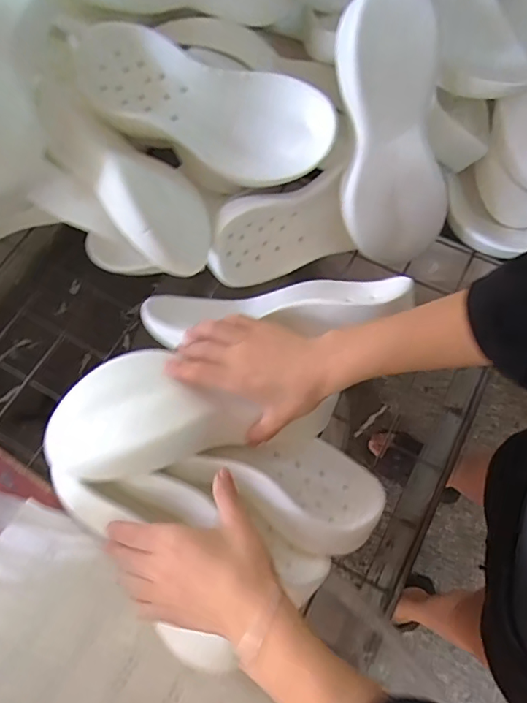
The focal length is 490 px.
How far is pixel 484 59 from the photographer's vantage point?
0.519 meters

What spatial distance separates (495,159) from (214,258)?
1.097 feet

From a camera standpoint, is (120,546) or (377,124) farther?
(377,124)

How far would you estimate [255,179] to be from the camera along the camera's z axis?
0.528 m

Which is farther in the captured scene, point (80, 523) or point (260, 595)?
point (80, 523)

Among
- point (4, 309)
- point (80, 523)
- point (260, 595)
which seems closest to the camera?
point (260, 595)

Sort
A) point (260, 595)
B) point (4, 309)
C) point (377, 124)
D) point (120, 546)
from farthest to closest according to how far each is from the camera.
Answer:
point (4, 309)
point (377, 124)
point (120, 546)
point (260, 595)

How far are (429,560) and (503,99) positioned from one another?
41.16 inches

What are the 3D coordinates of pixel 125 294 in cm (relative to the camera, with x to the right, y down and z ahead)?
(-17.9, -7.3, 63.2)

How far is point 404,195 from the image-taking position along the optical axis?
0.544 meters

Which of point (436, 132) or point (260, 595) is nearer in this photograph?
point (260, 595)

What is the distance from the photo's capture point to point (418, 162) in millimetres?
520

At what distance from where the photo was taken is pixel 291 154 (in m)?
0.517

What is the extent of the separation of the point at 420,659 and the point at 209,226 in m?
1.095

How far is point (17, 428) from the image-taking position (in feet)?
1.811

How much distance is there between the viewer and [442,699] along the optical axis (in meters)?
1.052

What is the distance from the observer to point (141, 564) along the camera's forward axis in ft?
1.198

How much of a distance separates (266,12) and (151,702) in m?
0.691

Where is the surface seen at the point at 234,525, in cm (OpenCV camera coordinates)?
(-2.1, 12.8, 35.8)

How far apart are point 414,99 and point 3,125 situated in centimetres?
44.3

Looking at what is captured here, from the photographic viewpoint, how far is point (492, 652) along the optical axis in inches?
22.14

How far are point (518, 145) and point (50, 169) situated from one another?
1.659 feet

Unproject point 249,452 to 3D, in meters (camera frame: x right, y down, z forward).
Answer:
(-0.014, 0.100, 0.483)
